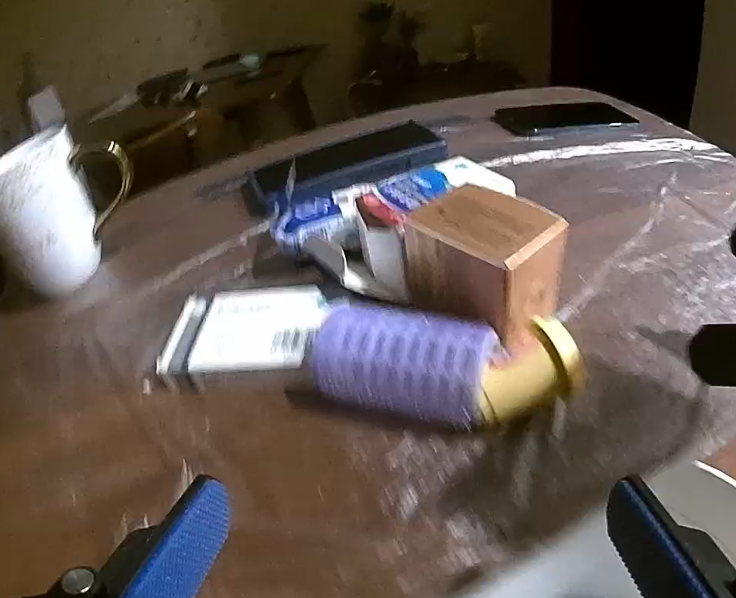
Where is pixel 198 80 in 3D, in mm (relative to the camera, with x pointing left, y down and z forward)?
(617, -793, 1499)

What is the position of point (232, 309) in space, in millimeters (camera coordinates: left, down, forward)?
(69, 4, 234)

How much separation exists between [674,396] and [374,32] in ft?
5.758

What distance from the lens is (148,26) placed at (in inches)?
60.72

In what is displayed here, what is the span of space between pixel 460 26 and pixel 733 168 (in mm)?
1553

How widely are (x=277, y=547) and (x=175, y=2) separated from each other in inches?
78.58

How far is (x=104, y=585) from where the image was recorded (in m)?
0.065

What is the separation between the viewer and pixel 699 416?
0.525 ft

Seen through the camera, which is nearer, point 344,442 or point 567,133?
point 344,442

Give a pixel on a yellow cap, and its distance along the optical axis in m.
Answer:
(559, 356), 0.163 m

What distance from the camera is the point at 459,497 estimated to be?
0.156 meters

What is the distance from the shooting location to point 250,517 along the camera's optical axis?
0.532 feet

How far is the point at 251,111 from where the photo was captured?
3.970ft

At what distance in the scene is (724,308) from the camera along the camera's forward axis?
0.664ft

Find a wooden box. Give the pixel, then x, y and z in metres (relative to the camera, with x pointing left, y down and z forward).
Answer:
(482,261), at (-0.042, -0.014, 0.172)

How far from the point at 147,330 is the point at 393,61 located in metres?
1.639

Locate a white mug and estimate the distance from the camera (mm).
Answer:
(41,222), 268 mm

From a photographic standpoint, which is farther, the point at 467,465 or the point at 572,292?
the point at 572,292

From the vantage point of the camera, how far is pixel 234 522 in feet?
0.529
